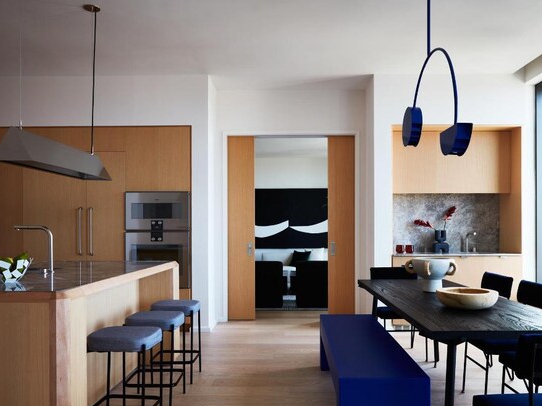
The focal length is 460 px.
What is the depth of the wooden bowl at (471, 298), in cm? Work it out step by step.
Opposite edges: (436, 295), (497, 300)
Physical span ≈ 30.7 cm
Span in the image = √((497 - 436)² + (300 - 295)²) = 61 px
Distance from the camera = focal length × physical span / span in the image = 460 × 30.7 / 61 = 231.5 cm
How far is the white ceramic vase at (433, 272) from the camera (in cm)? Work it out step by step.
Opposite edges: (404, 267), (456, 267)
Physical span ≈ 32.6 cm
Span in the image = 456 - 404 = 52 px
Distance from the camera = focal length × physical span / span in the image = 460 × 32.6 / 52 = 288.4 cm
